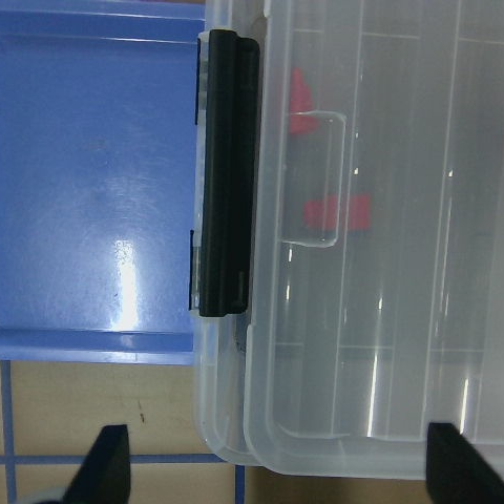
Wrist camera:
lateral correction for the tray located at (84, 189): left 16.5 centimeters
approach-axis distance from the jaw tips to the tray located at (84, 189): 31.7 centimeters
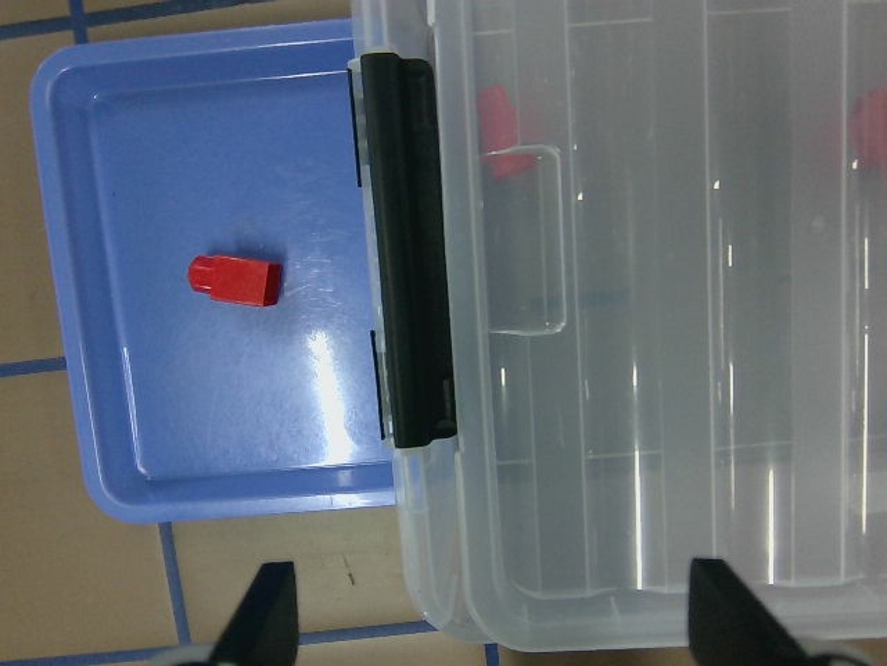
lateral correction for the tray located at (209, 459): left 18.9 centimeters
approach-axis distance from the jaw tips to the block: 28.2 centimeters
